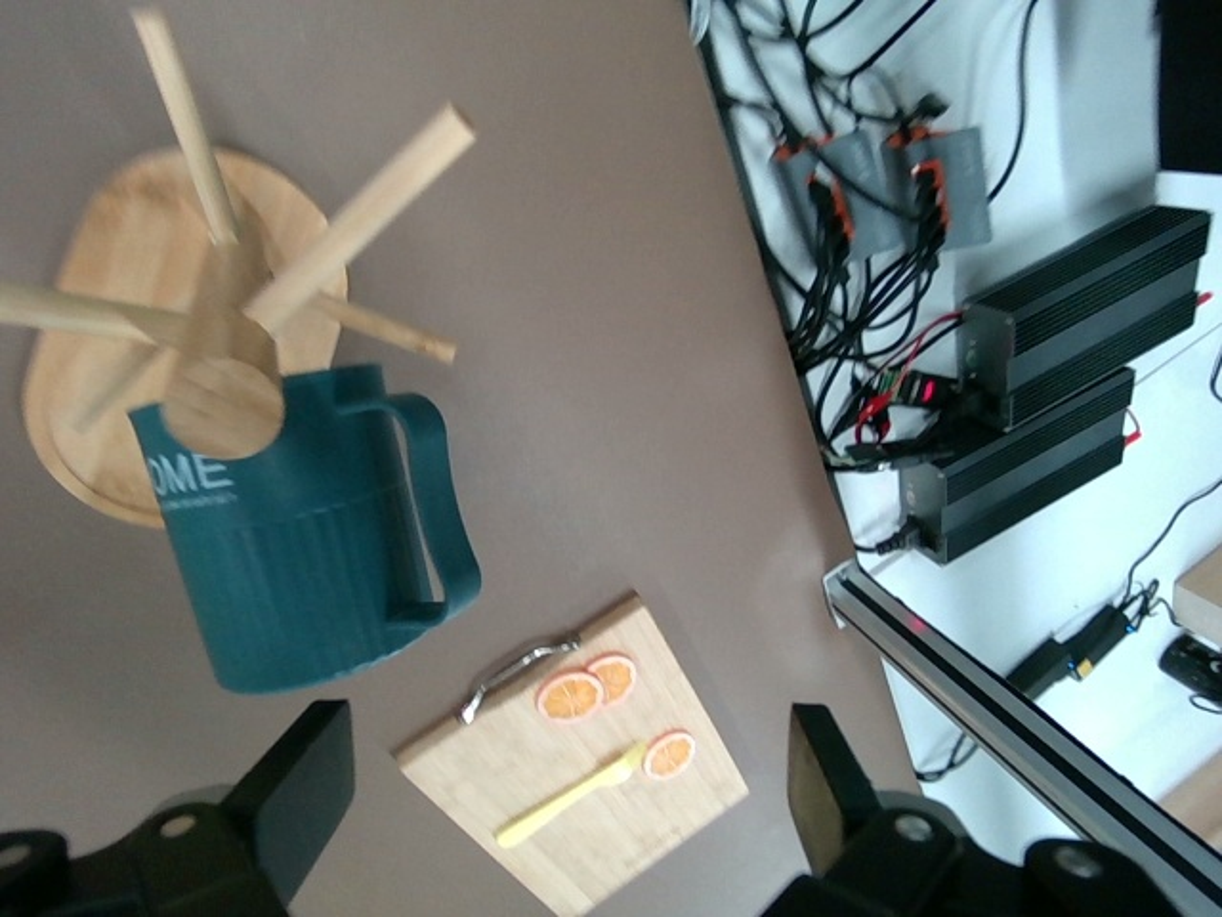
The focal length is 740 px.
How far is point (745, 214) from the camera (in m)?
0.525
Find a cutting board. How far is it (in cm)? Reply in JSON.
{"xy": [489, 768], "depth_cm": 63.0}
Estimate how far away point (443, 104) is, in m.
0.416
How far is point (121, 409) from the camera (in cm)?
40.6
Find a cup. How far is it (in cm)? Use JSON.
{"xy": [298, 539], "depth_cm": 22.6}
